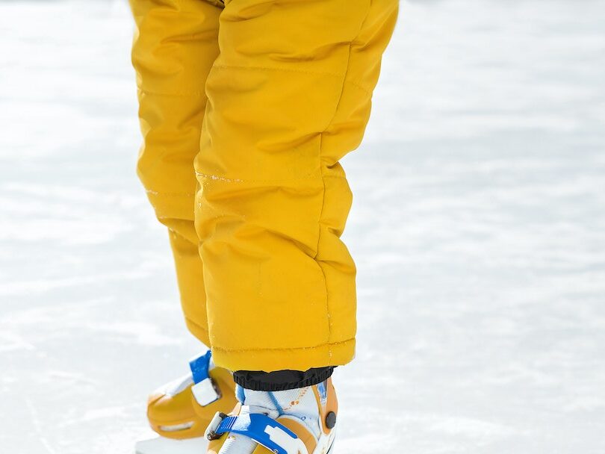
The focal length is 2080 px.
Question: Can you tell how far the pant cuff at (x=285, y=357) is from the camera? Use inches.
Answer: Around 83.8 inches

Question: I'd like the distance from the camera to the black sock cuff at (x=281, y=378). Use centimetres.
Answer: Around 215.4 centimetres

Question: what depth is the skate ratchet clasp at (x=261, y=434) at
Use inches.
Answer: Around 85.0 inches

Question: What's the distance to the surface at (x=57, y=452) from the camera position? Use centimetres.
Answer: Around 244.6 centimetres

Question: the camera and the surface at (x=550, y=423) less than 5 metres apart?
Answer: Yes

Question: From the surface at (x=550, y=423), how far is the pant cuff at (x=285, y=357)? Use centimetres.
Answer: Around 52.7 centimetres

